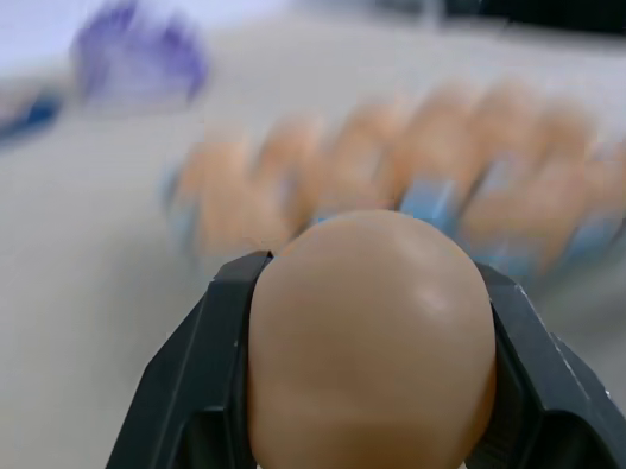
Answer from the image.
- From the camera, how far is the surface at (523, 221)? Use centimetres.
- 17.8 centimetres
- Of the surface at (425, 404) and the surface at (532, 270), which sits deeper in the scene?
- the surface at (532, 270)
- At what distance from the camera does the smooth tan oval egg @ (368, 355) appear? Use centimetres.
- 6.1 centimetres
